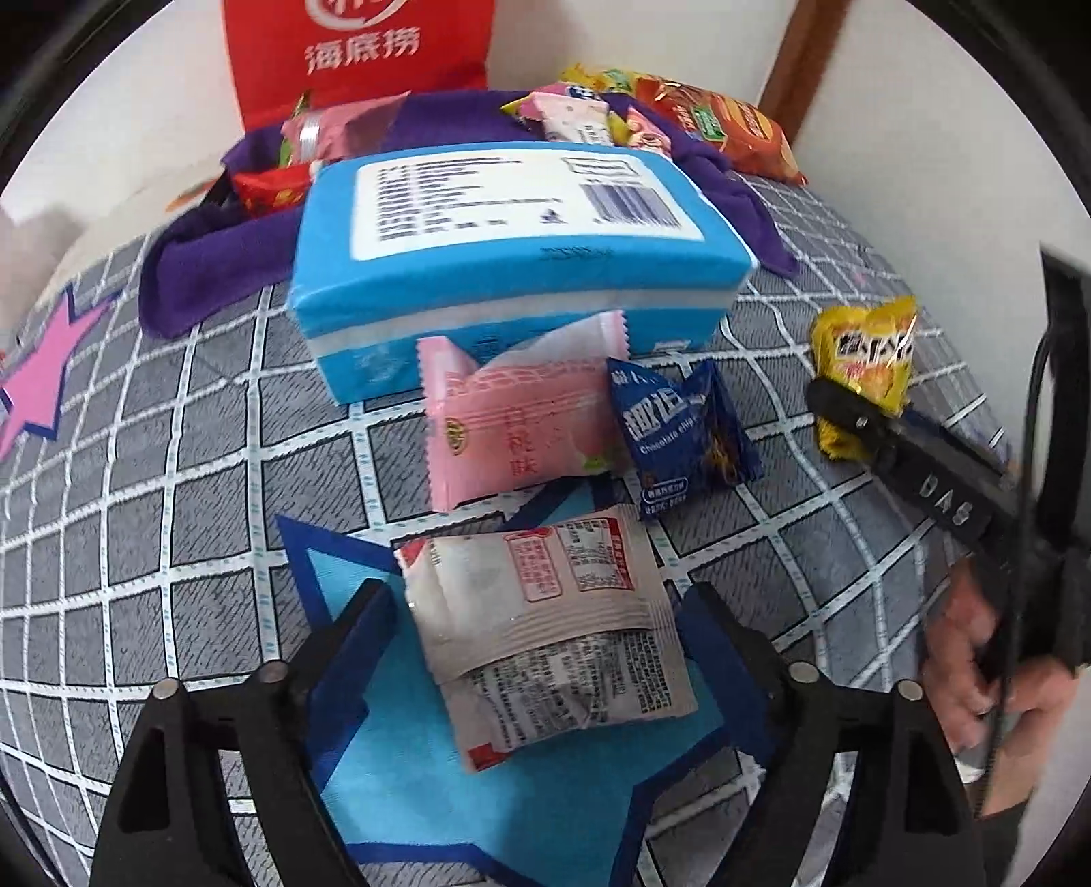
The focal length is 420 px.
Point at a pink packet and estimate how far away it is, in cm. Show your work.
Pixel: (532, 417)
Opposite edges: (429, 425), (609, 400)
Size in the image = √((609 − 429)² + (425 − 400)²) = 182 px
Real size ≈ 5.6 cm
Distance = focal length × real size / size in the image = 420 × 5.6 / 182 = 12.9 cm
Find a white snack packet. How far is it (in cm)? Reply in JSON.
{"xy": [547, 632], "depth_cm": 9.5}
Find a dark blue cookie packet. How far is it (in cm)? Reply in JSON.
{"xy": [687, 441], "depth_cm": 12.5}
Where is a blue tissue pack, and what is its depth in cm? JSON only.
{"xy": [494, 244], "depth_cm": 10.4}
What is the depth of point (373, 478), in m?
0.128
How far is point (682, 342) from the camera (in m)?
0.162
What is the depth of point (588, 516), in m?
0.125
